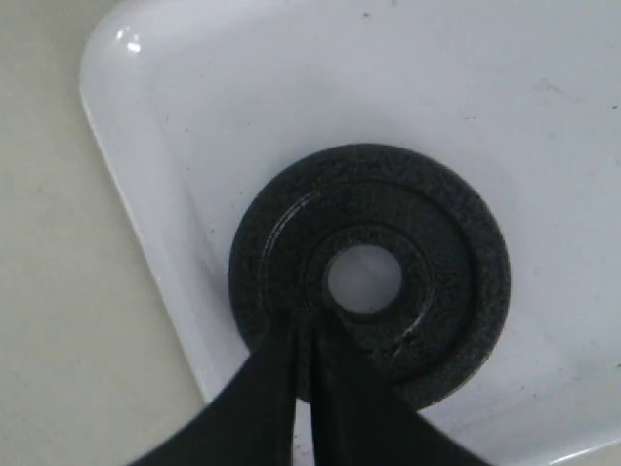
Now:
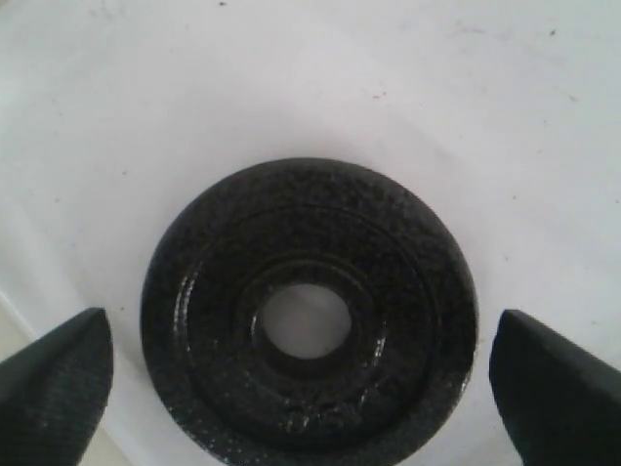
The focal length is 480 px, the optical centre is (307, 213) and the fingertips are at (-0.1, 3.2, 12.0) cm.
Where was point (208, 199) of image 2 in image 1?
[320, 159]
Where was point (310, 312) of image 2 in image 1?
[364, 275]
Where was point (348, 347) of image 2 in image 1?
[394, 307]
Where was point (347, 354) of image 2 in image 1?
[392, 312]
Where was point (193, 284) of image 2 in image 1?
[286, 223]
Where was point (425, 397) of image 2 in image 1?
[449, 362]
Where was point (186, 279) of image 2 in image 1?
[283, 217]
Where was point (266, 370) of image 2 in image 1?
[325, 307]
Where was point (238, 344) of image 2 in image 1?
[310, 280]
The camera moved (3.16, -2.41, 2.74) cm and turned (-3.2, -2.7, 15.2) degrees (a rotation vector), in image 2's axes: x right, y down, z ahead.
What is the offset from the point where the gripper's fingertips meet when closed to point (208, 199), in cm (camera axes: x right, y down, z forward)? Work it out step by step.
Match in image 1: (320, 159)
Lens distortion: small
Corrected for the turn = (320, 159) rotated by (3.2, 2.7, -15.2) degrees = (324, 127)
Parallax in x = 324 - 208 = 116 px
Pixels from centre = 324 - 307 = 17 px
Depth = (focal length · move right - pixels from centre · move ahead) / parallax = (480 · 3.16 - 17 · 2.74) / 116 = (1516.8 - 46.58) / 116 = 1470.22 / 116 = 12.7 cm
Right of the camera = (x - centre x) · depth / focal length = (208 - 307) · 12.7 / 480 = -2.6 cm
Down from the camera = (y - centre y) · depth / focal length = (199 - 213) · 12.7 / 480 = -0.4 cm
Offset = (right, down, depth) - fingertips = (-2.6, -0.4, 12.7) - (-0.1, 3.2, 12.0) = (-2.5, -3.6, 0.7) cm
Between the fingers? no
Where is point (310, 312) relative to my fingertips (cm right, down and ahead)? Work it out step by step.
Match in image 1: (364, 275)
Lens distortion: small
Corrected for the turn = (364, 275) rotated by (3.2, 2.7, -15.2) degrees = (397, 228)
Parallax in x = 397 - 310 = 87 px
Pixels from centre = 397 - 307 = 90 px
Depth = (focal length · move right - pixels from centre · move ahead) / parallax = (480 · 3.16 - 90 · 2.74) / 87 = (1516.8 - 246.6) / 87 = 1270.2 / 87 = 14.6 cm
Right of the camera = (x - centre x) · depth / focal length = (310 - 307) · 14.6 / 480 = 0.1 cm
Down from the camera = (y - centre y) · depth / focal length = (312 - 213) · 14.6 / 480 = 3.0 cm
Offset = (right, down, depth) - fingertips = (0.1, 3.0, 14.6) - (-0.1, 3.2, 12.0) = (0.2, -0.2, 2.6) cm
Between the fingers? no
